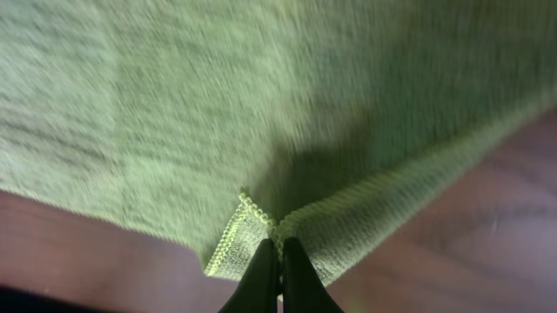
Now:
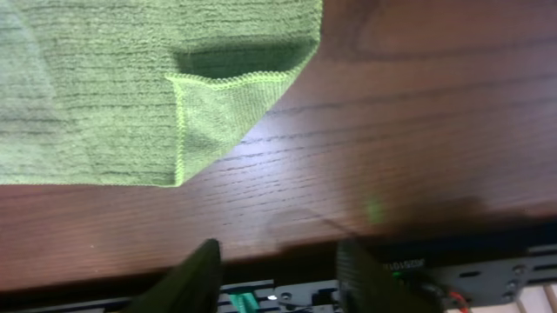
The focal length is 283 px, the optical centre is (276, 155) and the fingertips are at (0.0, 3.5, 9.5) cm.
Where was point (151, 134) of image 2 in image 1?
[211, 202]
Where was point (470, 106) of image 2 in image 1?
out of view
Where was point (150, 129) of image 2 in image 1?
[211, 196]
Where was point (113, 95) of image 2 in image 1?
[184, 153]
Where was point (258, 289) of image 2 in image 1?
out of view
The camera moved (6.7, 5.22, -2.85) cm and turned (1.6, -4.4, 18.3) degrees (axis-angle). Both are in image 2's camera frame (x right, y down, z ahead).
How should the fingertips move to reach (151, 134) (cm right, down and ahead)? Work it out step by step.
Match in image 1: (211, 202)
Lens distortion: small
Without the rotation = (211, 202) rotated by (-1.6, 4.4, -18.3) degrees = (252, 224)
Shift in x = 252 - 151 = 101 px
Pixels from centre = 252 - 276 = -24 px
Depth = (focal length * move right - pixels from centre * move ahead) / shift = (283 * 6.7 - (-24) * (-2.85)) / 101 = (1896.1 - 68.4) / 101 = 1827.7 / 101 = 18.1 cm
Right of the camera = (x - centre x) * depth / focal length = (151 - 276) * 18.1 / 283 = -8.0 cm
Down from the camera = (y - centre y) * depth / focal length = (134 - 155) * 18.1 / 283 = -1.3 cm
Offset = (right, down, depth) - fingertips = (-8.0, -1.3, 18.1) - (0.0, 3.5, 9.5) = (-8.0, -4.8, 8.6) cm
Is that point where the fingertips would close? no
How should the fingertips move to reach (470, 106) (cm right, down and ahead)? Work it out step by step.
Match in image 1: out of view, so can't triangulate
Depth by eye: about 16.9 cm
Right of the camera = (x - centre x) * depth / focal length = (470 - 276) * 16.9 / 283 = 11.6 cm
Down from the camera = (y - centre y) * depth / focal length = (106 - 155) * 16.9 / 283 = -2.9 cm
Offset = (right, down, depth) - fingertips = (11.6, -2.9, 16.9) - (0.0, 3.5, 9.5) = (11.6, -6.4, 7.4) cm
Is that point where the fingertips would close? no
